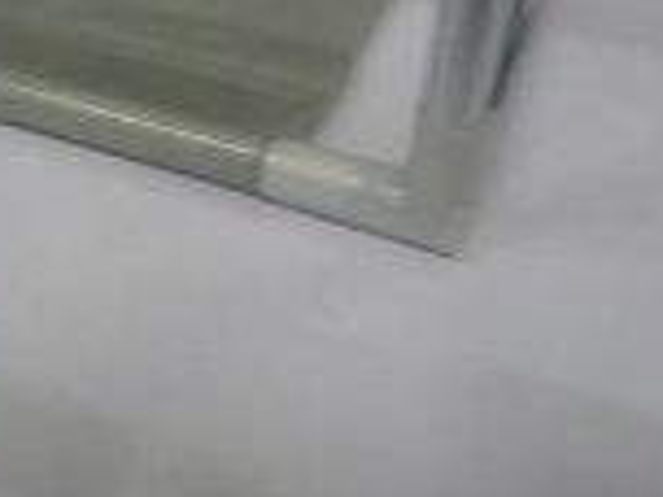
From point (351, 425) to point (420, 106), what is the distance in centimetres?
5.0

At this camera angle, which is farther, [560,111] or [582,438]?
[560,111]

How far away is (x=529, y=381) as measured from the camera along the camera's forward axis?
150mm

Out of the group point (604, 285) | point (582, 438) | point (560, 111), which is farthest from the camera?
point (560, 111)

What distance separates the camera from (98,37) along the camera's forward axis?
20.2 centimetres

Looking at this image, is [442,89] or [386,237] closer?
[442,89]

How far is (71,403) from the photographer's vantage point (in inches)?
5.52

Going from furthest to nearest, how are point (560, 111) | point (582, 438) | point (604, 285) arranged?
1. point (560, 111)
2. point (604, 285)
3. point (582, 438)

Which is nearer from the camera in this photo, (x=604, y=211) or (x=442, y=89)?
(x=442, y=89)

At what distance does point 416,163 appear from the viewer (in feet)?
0.513

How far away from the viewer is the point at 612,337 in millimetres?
158

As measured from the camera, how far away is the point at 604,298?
16.4 cm

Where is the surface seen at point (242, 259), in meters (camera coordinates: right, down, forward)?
(-0.016, 0.002, 0.163)

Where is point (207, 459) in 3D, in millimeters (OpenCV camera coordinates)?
(-18, 31, 136)

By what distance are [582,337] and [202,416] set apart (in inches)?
2.46

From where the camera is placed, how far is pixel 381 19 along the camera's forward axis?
8.42 inches

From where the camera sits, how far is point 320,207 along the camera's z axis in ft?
0.547

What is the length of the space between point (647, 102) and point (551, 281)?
2.26 inches

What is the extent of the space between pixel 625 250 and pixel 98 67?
0.109 meters

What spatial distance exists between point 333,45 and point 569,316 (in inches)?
3.19

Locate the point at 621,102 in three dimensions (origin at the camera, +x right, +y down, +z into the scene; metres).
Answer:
(0.059, -0.030, 0.201)

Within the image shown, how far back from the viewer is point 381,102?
19.4cm

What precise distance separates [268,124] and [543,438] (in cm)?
8.0
